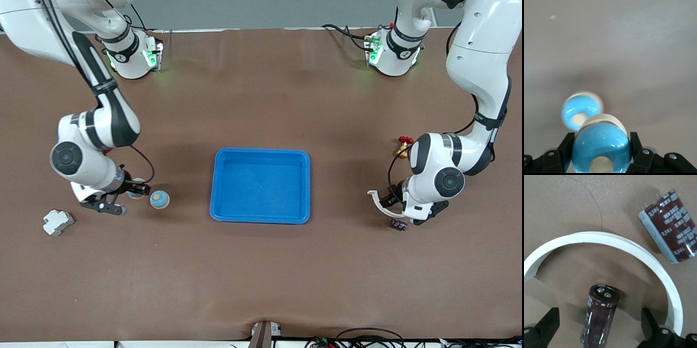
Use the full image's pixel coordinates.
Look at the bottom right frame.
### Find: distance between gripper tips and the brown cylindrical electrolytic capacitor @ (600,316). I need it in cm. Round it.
approximately 4 centimetres

